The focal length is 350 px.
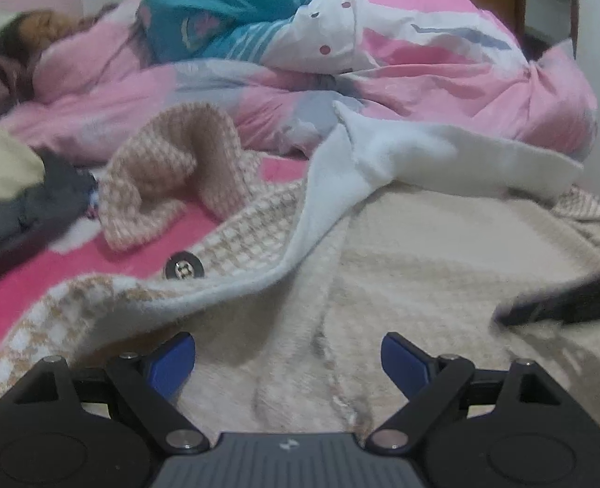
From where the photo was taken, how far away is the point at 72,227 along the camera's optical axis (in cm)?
30.1

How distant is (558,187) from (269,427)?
56.9 cm

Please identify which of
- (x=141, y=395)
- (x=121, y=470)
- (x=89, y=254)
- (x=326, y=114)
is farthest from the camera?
(x=326, y=114)

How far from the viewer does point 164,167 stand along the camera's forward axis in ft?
1.090

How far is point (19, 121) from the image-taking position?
402 mm

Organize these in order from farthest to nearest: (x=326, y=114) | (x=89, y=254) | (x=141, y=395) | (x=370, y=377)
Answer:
1. (x=326, y=114)
2. (x=89, y=254)
3. (x=370, y=377)
4. (x=141, y=395)

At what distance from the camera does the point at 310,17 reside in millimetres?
609

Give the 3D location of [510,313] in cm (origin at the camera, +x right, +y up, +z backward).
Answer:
(16.2, -5.2, -22.5)

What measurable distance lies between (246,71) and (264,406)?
650 mm

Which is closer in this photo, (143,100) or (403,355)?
(403,355)

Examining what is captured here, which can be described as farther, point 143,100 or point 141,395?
point 143,100

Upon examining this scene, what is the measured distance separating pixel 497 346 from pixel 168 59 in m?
0.803

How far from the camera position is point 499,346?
211 mm

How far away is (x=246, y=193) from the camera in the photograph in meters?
0.322

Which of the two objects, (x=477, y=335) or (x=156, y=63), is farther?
(x=156, y=63)

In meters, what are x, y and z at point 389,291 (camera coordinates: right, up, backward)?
(0.069, -0.036, -0.258)

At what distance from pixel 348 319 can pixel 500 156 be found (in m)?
0.397

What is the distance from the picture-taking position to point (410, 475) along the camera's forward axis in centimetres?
4.8

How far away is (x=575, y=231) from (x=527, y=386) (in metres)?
0.461

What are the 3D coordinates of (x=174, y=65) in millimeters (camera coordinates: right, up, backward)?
(-263, 381, -625)

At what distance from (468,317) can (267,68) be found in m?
0.628

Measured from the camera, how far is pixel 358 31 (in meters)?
0.614

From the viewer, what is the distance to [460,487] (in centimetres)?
4.2
